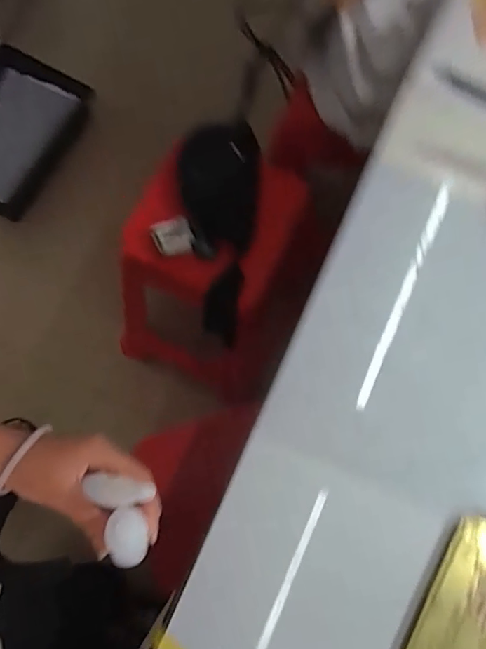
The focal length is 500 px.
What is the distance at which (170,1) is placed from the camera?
1.936 meters

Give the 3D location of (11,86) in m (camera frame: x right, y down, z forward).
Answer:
(-0.655, -0.627, 1.577)

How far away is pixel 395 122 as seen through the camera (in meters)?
0.741

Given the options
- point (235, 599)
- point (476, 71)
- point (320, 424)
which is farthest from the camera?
point (476, 71)

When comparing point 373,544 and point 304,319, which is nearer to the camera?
point 373,544

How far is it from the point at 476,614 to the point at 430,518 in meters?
0.112

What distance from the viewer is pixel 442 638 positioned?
0.484 metres

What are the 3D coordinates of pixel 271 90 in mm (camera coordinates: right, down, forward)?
(48, -405, 1057)

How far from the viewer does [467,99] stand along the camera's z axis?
0.737 meters

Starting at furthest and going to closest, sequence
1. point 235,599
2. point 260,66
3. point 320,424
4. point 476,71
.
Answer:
point 260,66 > point 476,71 > point 320,424 > point 235,599

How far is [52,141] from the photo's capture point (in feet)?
5.066

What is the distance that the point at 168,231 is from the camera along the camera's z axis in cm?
93.5

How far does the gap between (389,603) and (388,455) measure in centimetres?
16.7

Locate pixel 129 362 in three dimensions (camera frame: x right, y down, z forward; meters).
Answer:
(-0.300, 0.116, 1.305)

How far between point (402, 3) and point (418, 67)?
0.571 feet

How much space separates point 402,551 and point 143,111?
1.306 metres

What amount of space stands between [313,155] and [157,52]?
3.955ft

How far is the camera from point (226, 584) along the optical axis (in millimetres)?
508

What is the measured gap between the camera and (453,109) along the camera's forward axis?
2.418 feet

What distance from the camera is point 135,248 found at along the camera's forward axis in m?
0.968

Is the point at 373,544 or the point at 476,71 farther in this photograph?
the point at 476,71

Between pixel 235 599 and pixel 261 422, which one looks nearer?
pixel 235 599

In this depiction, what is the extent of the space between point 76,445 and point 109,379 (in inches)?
38.19
